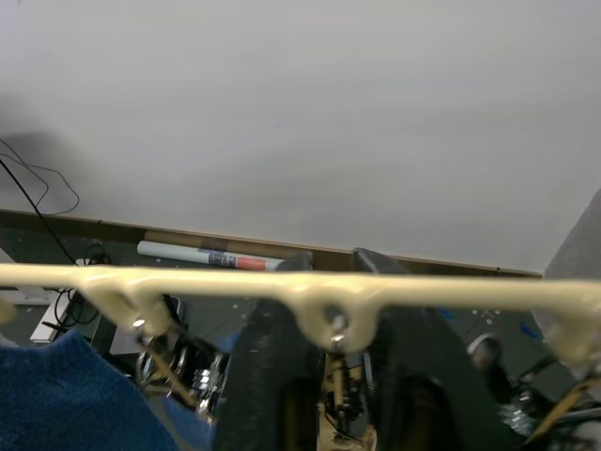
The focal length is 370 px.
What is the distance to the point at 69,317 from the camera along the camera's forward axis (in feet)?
3.373

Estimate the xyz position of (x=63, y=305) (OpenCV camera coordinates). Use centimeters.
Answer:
(-67.7, 23.4, 103.5)

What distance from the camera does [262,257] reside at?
1149 millimetres

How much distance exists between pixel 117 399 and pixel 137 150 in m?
0.900

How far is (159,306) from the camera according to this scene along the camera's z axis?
8.0 cm

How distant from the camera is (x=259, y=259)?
44.70 inches

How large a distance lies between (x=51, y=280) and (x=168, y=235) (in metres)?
1.166

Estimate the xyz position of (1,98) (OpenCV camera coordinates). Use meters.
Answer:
(-0.765, -0.321, 0.924)

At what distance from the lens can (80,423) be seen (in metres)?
0.163

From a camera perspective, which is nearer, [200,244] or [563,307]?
[563,307]

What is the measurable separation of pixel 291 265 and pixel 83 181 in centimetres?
120.7

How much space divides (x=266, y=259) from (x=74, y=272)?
1059 millimetres

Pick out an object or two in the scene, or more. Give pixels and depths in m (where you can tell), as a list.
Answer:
- metal clip (339,325)
- sock (66,396): 0.158 m

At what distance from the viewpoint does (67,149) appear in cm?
101.3

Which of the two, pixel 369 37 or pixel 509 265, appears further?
pixel 509 265

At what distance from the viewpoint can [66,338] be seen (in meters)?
0.167

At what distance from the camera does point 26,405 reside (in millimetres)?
146

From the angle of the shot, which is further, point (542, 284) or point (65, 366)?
point (65, 366)
